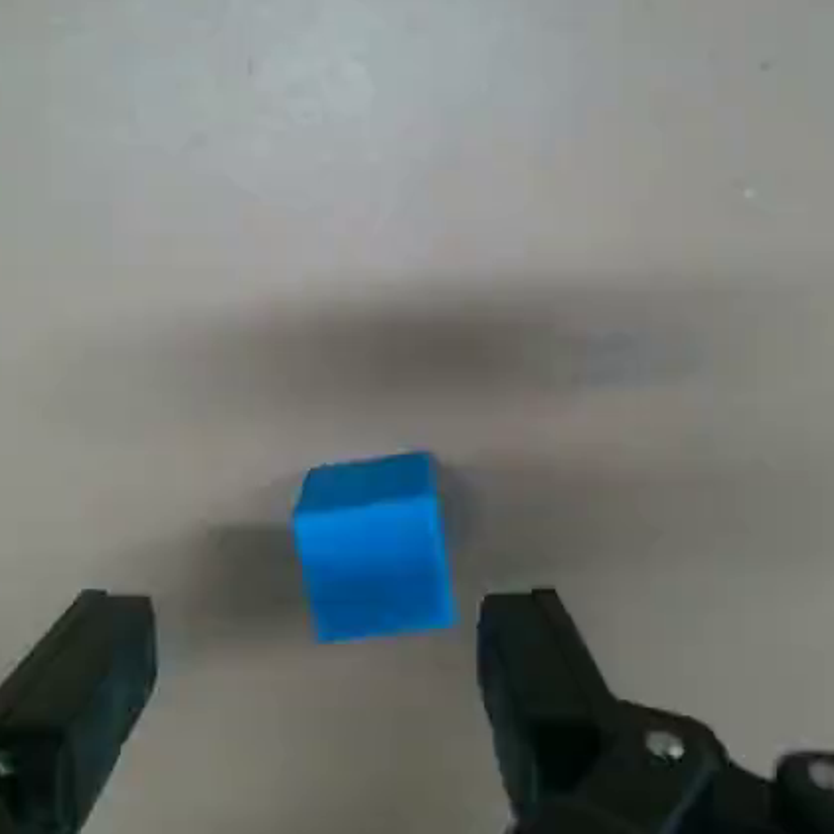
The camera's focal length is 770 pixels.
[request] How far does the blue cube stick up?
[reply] ~0.038 metres
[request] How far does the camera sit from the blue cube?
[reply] ~0.178 metres
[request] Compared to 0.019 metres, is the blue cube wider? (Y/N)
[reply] Y
